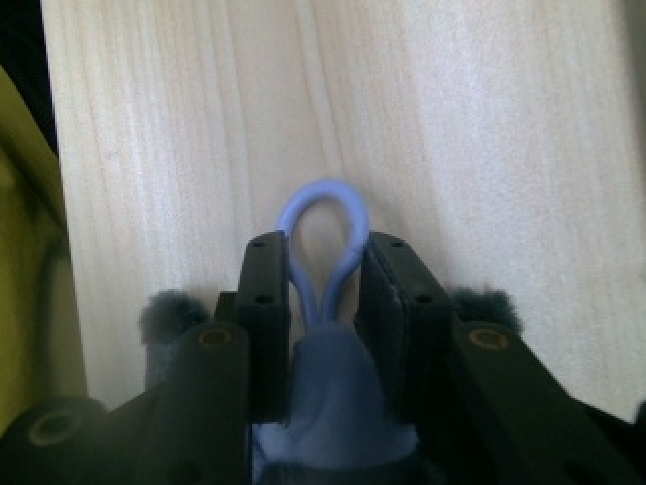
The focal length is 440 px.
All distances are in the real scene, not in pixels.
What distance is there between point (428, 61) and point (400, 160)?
0.025 meters

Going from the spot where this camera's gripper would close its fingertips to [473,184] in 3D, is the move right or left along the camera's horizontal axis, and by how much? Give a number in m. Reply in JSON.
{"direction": "right", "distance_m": 0.037}

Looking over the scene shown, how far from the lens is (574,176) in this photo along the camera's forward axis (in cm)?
10.5

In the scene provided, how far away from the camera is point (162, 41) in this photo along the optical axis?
0.125 meters

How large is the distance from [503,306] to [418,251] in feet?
0.076

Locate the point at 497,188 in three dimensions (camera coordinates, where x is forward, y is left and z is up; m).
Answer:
(0.108, -0.041, 0.013)

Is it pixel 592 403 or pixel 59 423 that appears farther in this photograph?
pixel 592 403

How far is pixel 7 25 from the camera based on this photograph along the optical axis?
235mm

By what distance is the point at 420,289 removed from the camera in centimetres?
7.4

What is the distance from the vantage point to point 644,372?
0.335ft

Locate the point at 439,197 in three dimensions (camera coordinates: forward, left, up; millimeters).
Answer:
(111, -28, 11)

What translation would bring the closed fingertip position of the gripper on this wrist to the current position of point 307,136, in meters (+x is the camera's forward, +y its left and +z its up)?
(0.004, 0.003, 0.035)

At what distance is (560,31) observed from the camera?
106 mm

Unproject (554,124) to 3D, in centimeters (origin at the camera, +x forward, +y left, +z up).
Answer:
(10.6, -5.3, 2.7)

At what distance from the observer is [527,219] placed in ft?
0.351

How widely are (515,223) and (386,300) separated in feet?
0.156

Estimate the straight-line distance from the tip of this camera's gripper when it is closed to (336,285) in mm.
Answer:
18

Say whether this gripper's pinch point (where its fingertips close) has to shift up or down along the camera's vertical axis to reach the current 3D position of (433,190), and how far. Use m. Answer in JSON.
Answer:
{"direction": "up", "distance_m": 0.019}

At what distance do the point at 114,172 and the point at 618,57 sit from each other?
0.134 metres

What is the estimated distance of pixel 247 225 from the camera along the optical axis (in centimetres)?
12.0

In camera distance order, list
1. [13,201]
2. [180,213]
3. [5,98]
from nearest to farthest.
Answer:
1. [180,213]
2. [13,201]
3. [5,98]

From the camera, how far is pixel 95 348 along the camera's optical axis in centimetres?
13.0

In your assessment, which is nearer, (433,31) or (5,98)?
(433,31)

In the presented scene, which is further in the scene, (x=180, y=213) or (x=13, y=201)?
(x=13, y=201)

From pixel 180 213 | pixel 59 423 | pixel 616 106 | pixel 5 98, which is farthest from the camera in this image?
pixel 5 98

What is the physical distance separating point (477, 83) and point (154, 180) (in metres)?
0.091

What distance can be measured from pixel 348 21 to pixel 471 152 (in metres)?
0.047
